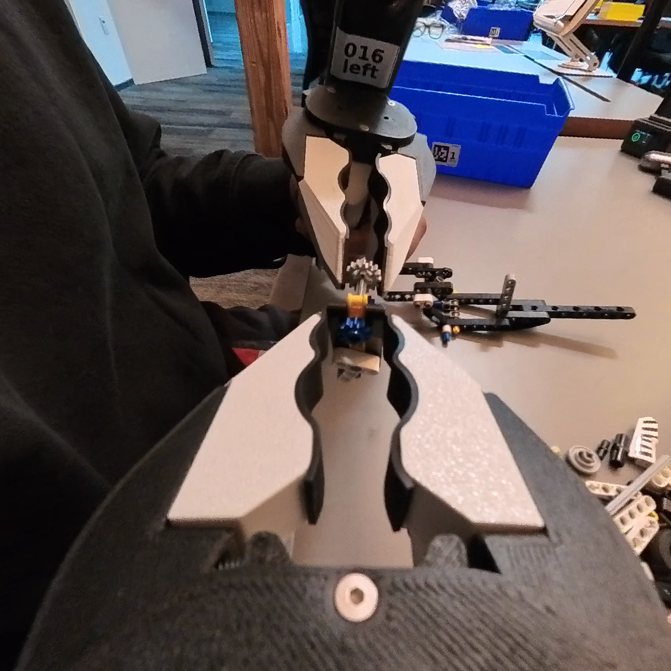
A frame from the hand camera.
Question: The wide grey table located at x=578, y=246 or the point at x=173, y=319, which one's closer?
Answer: the point at x=173, y=319

Question: The thick wooden post located at x=259, y=34 or the point at x=266, y=357, which one's closer?
Answer: the point at x=266, y=357

Question: The point at x=159, y=469 or the point at x=380, y=138, which one's closer?
Answer: the point at x=159, y=469

Question: The point at x=387, y=65 or the point at x=107, y=527, which one's closer?
Answer: the point at x=107, y=527

Question: How far from the camera would you say the point at x=380, y=60 is?
Answer: around 22.5 centimetres

